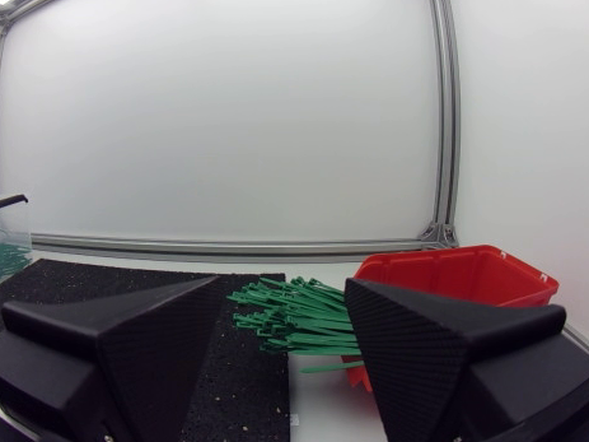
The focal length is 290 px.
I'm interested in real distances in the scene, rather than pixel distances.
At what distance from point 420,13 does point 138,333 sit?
2.520 feet

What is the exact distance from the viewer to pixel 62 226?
2.026 feet

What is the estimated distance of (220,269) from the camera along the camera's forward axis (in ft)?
1.889

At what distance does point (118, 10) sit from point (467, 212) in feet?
3.137

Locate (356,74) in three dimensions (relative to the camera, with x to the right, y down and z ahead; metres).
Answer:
(0.135, -0.311, 0.553)

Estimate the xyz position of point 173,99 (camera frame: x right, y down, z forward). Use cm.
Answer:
(-26.3, -26.2, 55.3)

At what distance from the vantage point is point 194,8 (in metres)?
0.493

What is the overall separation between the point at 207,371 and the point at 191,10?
2.252 ft

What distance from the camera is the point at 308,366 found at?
306 millimetres

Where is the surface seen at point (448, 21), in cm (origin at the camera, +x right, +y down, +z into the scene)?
(36.2, -45.6, 48.0)

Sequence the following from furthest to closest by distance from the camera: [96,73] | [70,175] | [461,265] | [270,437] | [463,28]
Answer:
[70,175]
[96,73]
[463,28]
[461,265]
[270,437]

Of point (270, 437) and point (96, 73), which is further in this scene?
point (96, 73)

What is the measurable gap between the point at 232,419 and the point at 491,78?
654mm

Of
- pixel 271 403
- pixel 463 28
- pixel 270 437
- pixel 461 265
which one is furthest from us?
pixel 463 28

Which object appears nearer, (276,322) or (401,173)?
(276,322)

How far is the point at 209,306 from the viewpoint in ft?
0.321

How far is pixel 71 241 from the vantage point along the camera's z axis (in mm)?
583

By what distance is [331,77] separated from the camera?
0.554 m

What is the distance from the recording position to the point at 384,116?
579mm

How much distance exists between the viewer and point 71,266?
484mm

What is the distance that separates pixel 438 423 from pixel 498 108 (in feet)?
1.837

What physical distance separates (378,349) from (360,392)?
0.230 meters

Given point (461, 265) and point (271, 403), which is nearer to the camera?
point (271, 403)
